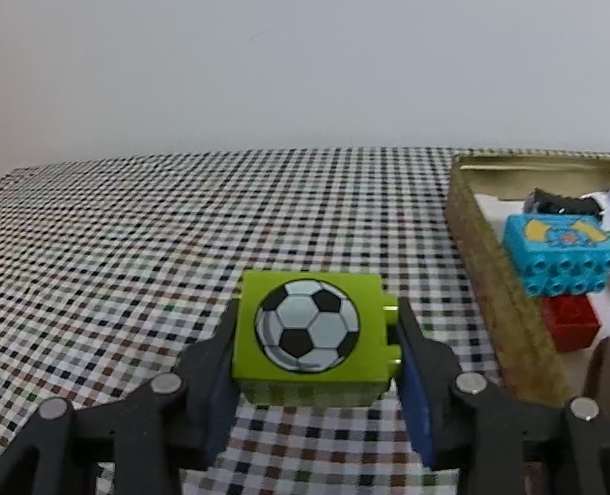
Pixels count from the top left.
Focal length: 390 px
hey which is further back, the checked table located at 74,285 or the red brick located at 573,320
Looks like the checked table.

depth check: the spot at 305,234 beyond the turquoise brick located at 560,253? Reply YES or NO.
YES

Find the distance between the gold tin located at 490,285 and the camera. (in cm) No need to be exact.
The depth is 21 centimetres.

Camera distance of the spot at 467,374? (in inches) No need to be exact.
Roughly 3 inches from the viewpoint.

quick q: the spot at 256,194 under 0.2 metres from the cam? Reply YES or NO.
NO

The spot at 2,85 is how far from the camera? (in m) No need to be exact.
0.43 metres.

